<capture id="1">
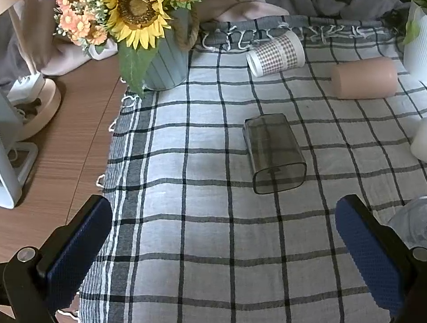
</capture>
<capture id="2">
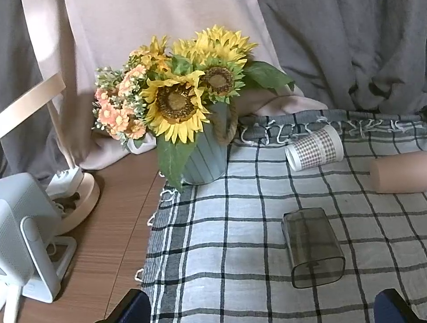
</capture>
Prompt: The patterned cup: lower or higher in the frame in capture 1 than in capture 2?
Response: higher

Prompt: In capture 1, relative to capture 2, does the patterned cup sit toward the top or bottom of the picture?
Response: top

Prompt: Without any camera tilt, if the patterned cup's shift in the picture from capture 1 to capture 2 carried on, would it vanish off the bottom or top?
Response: bottom

